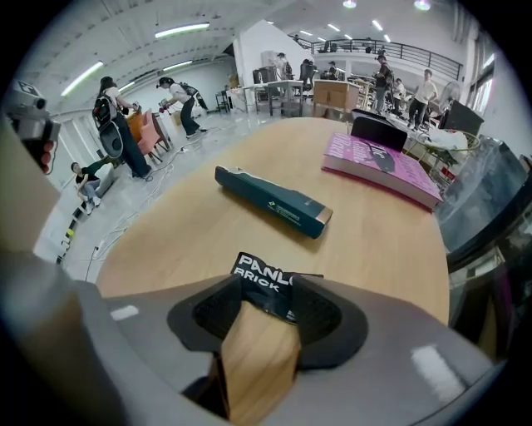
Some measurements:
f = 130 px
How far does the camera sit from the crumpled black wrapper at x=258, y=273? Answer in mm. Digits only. 119
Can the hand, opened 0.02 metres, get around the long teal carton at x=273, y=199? No
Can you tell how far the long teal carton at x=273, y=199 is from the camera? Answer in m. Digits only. 0.134
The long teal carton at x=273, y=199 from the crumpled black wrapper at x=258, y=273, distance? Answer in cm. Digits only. 7.8
